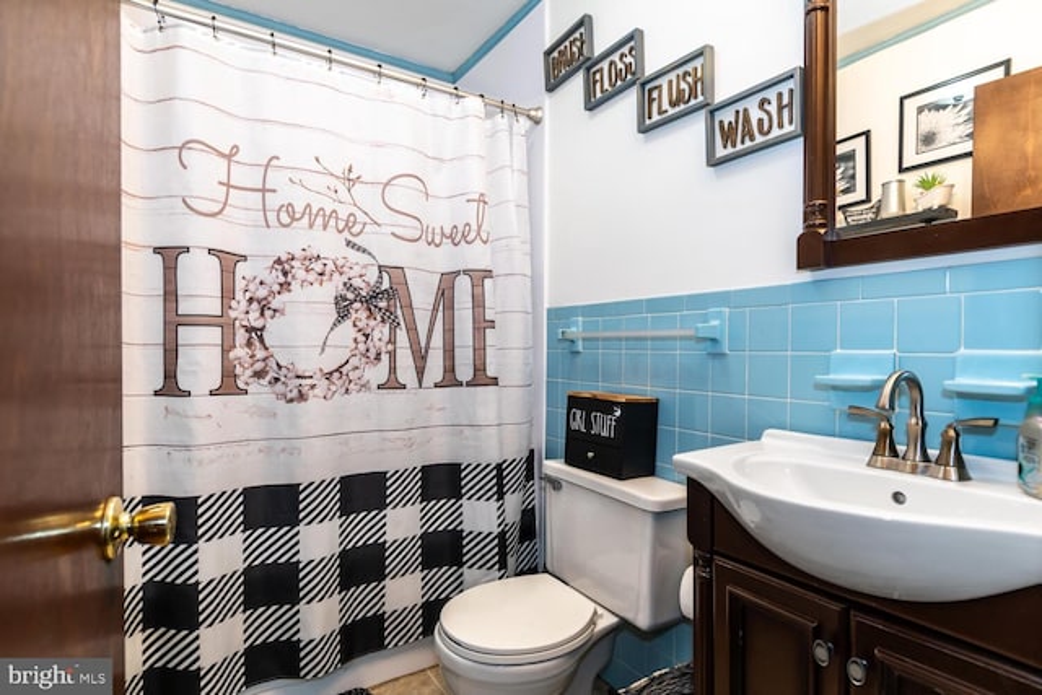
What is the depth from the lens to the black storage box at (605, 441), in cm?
146.7
